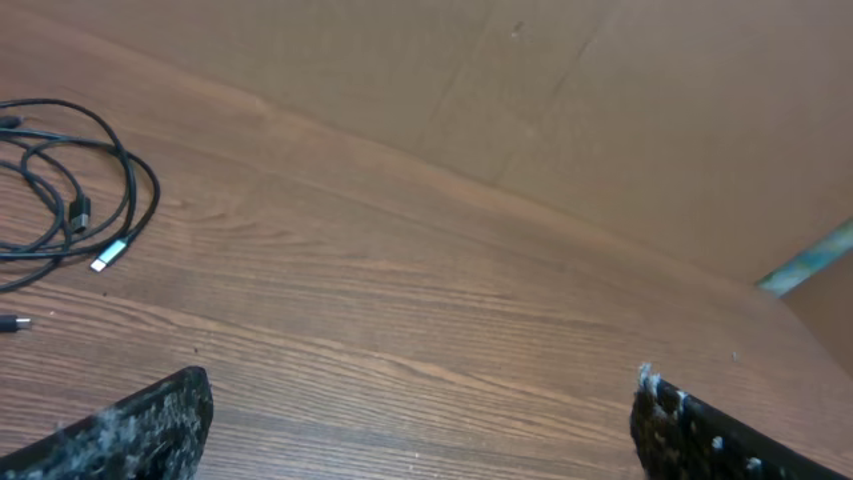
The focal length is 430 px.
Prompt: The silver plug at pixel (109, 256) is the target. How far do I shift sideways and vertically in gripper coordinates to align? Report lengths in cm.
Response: left: 24.2 cm, down: 8.2 cm

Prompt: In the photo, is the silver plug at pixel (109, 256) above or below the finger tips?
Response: above

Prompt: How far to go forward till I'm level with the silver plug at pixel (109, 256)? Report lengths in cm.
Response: ~21.8 cm

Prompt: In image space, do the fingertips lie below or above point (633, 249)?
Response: below

